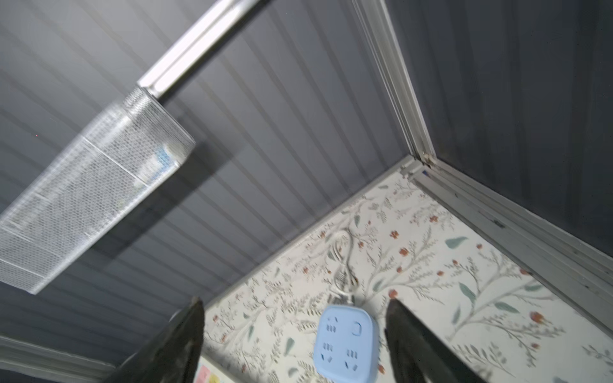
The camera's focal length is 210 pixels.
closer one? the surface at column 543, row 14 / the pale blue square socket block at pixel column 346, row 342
Going with the surface at column 543, row 14.
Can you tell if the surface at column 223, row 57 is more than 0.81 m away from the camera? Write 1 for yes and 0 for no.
0
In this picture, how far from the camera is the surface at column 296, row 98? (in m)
About 0.444 m.
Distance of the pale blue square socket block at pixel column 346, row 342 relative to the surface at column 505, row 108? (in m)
I get 0.379 m.
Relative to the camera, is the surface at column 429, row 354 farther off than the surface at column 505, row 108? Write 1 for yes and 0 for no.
0
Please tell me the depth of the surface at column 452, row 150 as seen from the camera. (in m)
0.451 m, roughly.
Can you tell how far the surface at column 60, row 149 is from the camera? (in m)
0.400 m or so.
